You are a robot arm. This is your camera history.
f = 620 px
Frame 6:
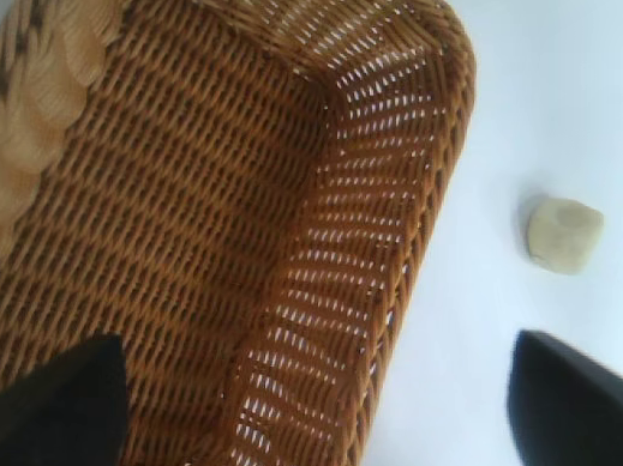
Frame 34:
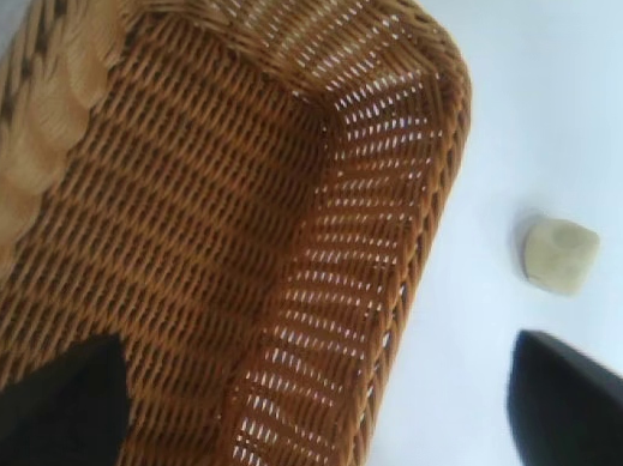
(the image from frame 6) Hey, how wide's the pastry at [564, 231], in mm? Maybe 51 mm.
